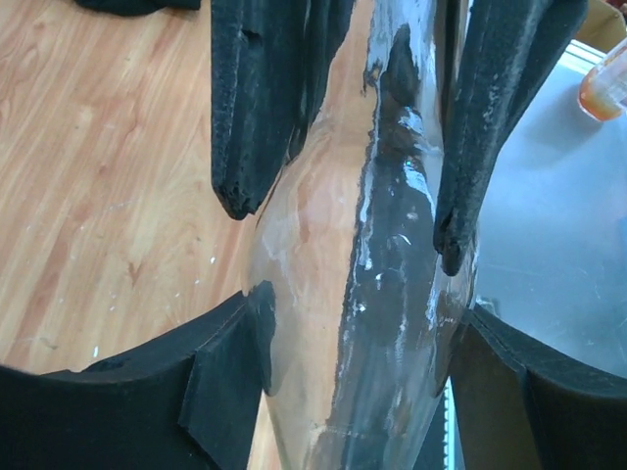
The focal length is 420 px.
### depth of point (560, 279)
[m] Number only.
0.54

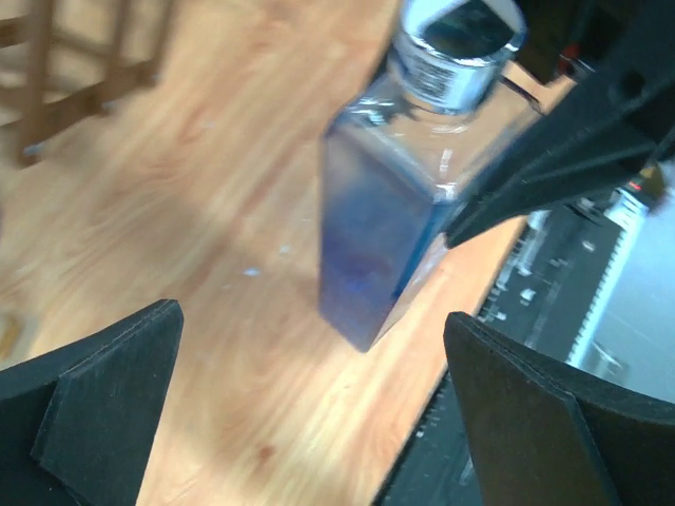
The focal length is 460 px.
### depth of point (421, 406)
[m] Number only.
0.47

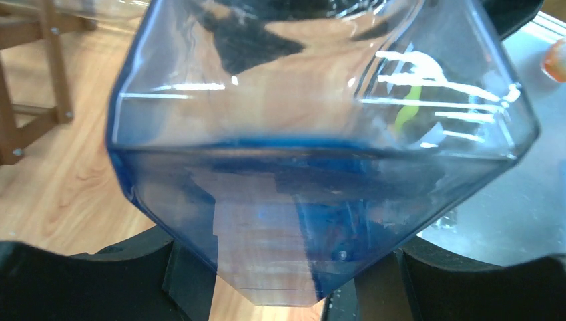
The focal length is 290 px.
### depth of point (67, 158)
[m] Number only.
0.38

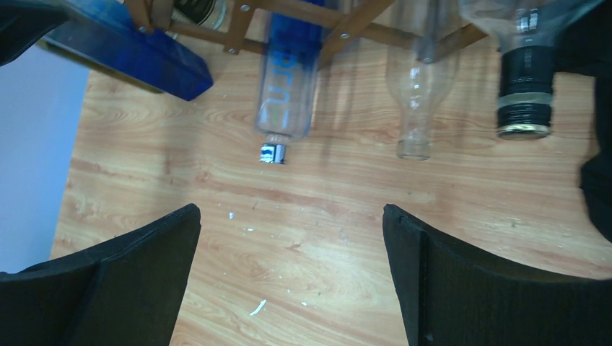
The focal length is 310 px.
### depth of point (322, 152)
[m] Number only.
0.41

